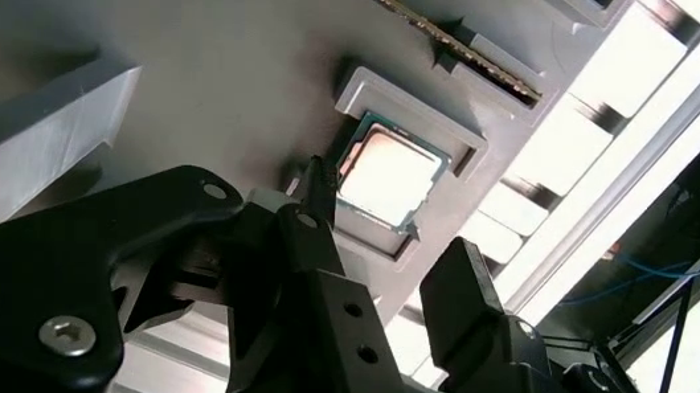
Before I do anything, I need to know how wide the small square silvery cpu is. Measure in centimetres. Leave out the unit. 3.7
